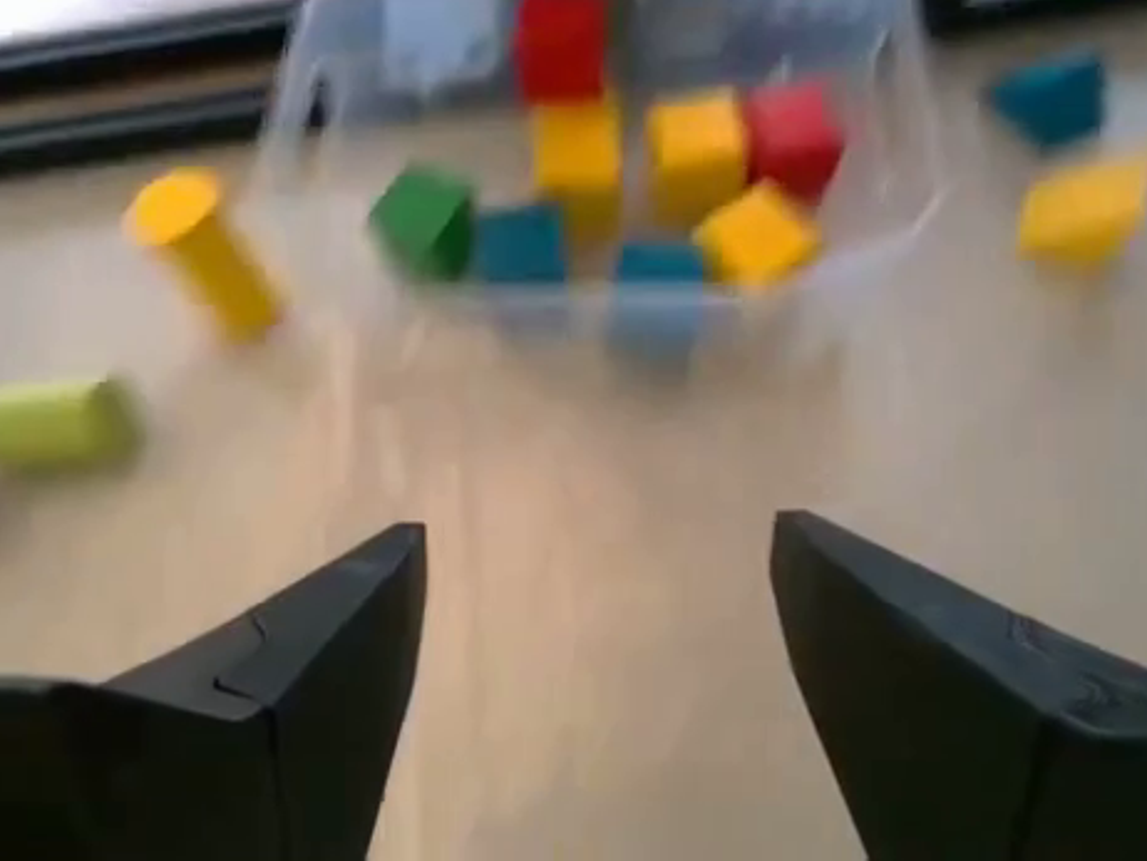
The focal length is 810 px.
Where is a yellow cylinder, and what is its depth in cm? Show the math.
Pixel: (202, 246)
Edge pixels: (161, 178), (243, 342)
Size in pixels = √((243 - 161)² + (342 - 178)²) = 183 px
True size ≈ 6.6 cm
Distance = focal length × true size / size in pixels = 810 × 6.6 / 183 = 29.2 cm
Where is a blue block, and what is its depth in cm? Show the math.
Pixel: (1051, 98)
Edge pixels: (1038, 60), (1065, 145)
Size in pixels = √((1065 - 1038)² + (145 - 60)²) = 89 px
True size ≈ 3.3 cm
Distance = focal length × true size / size in pixels = 810 × 3.3 / 89 = 30.0 cm
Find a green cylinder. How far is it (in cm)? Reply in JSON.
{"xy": [38, 420], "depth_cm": 27.5}
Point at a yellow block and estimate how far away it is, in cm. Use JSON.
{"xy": [1086, 202], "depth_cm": 27.4}
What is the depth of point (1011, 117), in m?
0.303
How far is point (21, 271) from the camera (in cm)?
34.0
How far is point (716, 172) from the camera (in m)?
0.275
